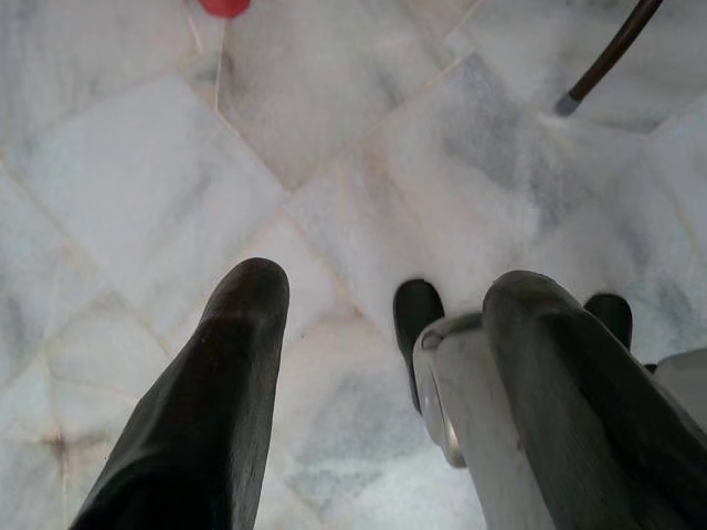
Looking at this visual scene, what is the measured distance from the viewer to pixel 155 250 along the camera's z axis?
659 mm

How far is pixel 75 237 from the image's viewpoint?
0.667 m

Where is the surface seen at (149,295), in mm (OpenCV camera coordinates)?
(-299, 47, 658)

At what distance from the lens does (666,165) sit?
62.2 centimetres

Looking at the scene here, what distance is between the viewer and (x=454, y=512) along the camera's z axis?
624 millimetres

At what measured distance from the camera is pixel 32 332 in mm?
669

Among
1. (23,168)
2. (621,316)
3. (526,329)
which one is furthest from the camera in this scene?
(23,168)

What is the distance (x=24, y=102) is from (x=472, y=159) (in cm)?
66.9

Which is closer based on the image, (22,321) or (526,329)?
(526,329)

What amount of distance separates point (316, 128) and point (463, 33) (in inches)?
9.78

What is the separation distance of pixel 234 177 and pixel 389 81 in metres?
0.261

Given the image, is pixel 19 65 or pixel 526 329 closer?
pixel 526 329

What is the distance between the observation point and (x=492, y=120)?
633 mm

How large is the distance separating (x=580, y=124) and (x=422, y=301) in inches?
13.17

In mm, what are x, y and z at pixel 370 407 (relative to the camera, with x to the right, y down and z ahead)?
(23, 203, 633)

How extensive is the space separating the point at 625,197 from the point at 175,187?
641mm

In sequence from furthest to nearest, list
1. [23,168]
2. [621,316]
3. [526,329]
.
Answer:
1. [23,168]
2. [621,316]
3. [526,329]

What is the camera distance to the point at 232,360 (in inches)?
2.58

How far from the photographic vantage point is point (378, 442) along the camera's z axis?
2.073 feet

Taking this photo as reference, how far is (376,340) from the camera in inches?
25.00

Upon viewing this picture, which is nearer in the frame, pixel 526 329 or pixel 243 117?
pixel 526 329

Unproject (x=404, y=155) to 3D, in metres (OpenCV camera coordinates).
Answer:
(0.071, -0.154, 0.639)

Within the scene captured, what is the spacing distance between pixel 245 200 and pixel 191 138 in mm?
122
